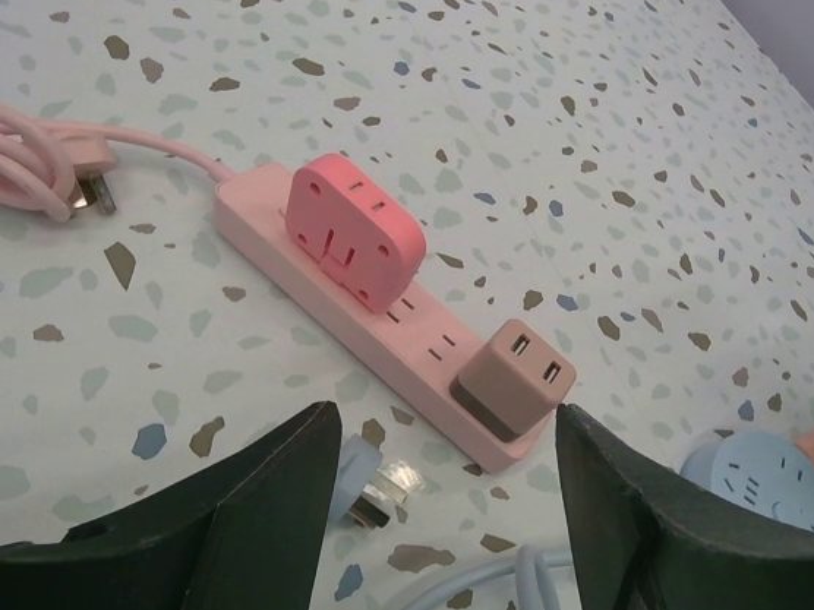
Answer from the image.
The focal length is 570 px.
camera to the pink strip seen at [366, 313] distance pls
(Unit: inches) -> ~10.8 in
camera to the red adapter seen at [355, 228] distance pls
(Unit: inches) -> ~9.5 in
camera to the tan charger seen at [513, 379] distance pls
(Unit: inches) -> ~9.5 in
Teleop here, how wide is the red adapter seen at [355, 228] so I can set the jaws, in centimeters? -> ~6.8 cm
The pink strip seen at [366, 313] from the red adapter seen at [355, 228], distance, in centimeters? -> ~4.8 cm
